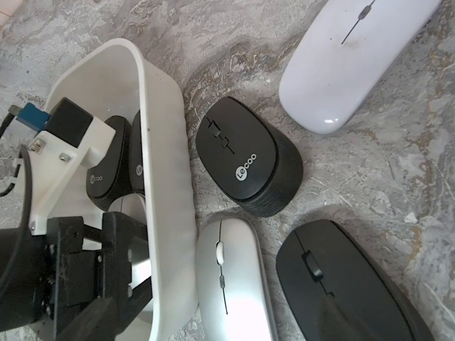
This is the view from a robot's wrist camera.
Q1. From the camera's view, is the claim 'the silver mouse at 236,308 is not right of the white mouse at 385,1' mistaken?
(A) yes
(B) no
A1. (B) no

Q2. If this photo were rotated a quarter turn anticlockwise, which part would the white mouse at 385,1 end up in, bottom or top?
(A) bottom
(B) top
A2. (B) top

